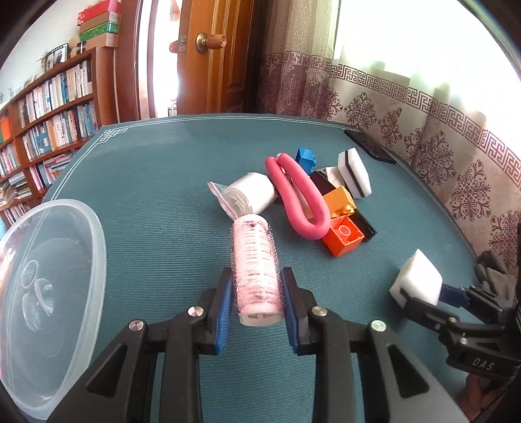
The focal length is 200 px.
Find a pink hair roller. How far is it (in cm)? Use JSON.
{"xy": [312, 231], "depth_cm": 16.5}
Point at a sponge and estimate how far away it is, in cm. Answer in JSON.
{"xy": [418, 278], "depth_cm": 12.3}
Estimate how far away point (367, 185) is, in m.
0.234
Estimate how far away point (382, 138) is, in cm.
47.9
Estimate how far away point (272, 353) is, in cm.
11.6
